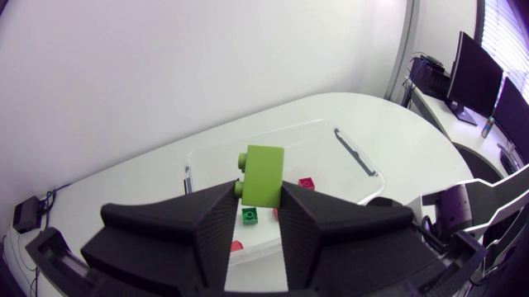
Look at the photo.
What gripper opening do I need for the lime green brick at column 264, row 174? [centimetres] Probably around 2.0 centimetres.
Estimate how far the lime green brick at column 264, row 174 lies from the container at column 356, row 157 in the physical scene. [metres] roughly 0.268 metres
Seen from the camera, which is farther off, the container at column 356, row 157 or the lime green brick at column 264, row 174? The farther one is the container.
